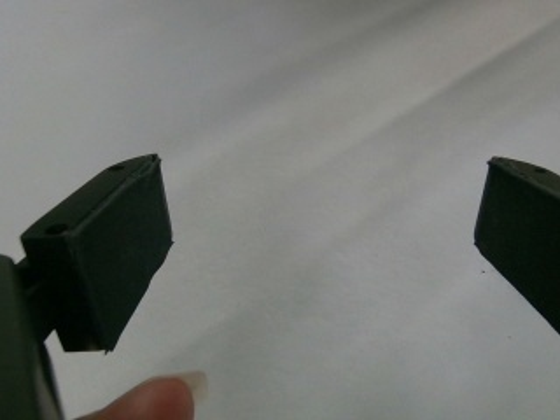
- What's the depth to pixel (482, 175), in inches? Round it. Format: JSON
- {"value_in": 7}
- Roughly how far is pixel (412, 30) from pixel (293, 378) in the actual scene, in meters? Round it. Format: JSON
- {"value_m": 0.19}
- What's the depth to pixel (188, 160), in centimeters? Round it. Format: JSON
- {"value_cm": 18}
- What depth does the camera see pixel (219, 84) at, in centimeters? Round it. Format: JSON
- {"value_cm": 21}
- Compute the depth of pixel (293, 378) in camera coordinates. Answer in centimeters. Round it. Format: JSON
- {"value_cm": 14}
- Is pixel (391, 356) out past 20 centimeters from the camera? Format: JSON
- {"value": false}
